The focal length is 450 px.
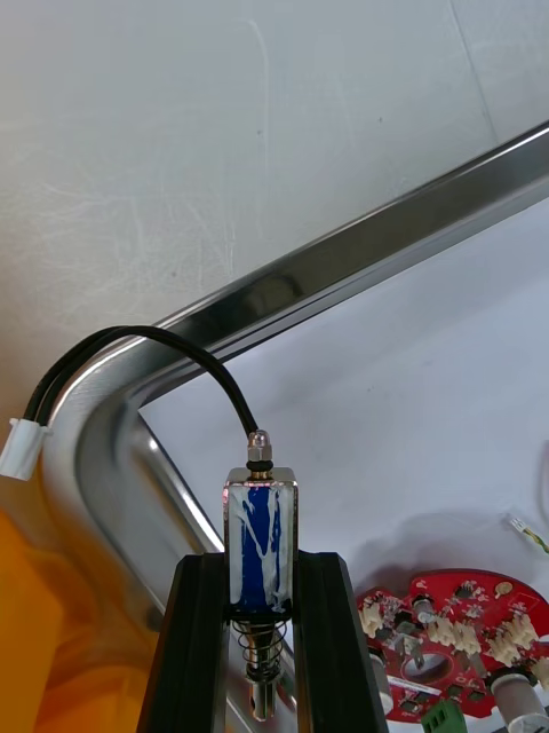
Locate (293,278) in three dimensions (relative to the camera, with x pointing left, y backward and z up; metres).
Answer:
(-0.007, -0.113, 0.019)

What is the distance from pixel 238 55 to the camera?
12.8 centimetres

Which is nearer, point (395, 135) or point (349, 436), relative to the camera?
point (395, 135)

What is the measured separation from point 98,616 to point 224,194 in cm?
15.4

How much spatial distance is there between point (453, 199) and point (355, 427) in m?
0.080

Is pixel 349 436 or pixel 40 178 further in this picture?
pixel 349 436

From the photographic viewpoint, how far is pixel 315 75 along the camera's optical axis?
13.1 centimetres

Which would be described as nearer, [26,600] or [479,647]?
[26,600]

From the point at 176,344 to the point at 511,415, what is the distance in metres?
0.124

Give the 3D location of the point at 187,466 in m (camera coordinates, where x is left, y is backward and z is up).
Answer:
(0.026, -0.154, -0.038)

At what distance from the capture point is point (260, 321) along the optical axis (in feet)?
0.378

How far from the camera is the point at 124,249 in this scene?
137 mm

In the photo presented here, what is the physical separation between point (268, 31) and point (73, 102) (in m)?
0.059

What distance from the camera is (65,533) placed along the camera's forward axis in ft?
0.416

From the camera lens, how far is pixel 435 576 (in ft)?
0.516

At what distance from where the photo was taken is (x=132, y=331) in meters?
0.113

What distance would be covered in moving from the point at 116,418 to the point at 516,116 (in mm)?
154

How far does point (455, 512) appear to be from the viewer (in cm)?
16.9

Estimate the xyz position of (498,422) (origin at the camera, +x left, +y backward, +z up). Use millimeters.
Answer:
(-85, -161, -24)

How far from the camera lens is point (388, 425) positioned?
0.516 feet

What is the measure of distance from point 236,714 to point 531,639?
10.9 centimetres
